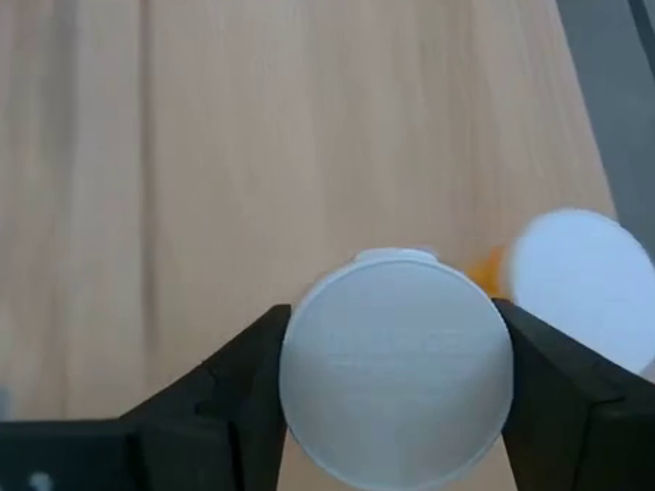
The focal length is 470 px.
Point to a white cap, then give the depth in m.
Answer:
[396,371], 0.087 m

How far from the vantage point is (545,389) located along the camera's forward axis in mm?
72

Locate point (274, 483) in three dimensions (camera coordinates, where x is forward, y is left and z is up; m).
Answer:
(0.089, 0.010, -0.045)

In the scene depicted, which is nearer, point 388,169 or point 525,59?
point 388,169

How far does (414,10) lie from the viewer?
219 mm

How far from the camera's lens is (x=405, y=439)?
0.284ft

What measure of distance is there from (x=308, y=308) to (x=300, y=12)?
0.16 meters

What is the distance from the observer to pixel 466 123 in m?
0.21

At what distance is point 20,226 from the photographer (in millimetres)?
296

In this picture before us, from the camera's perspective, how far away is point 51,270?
292 mm

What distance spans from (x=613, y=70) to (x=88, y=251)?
171.4 cm

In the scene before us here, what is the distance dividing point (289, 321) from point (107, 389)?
9.36 inches

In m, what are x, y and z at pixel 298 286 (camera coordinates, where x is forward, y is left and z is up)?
(0.171, 0.010, -0.015)

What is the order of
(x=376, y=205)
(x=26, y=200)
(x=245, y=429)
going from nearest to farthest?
(x=245, y=429), (x=376, y=205), (x=26, y=200)

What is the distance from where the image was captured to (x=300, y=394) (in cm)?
8.7

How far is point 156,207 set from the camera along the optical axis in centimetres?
16.9

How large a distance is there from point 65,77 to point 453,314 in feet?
1.13
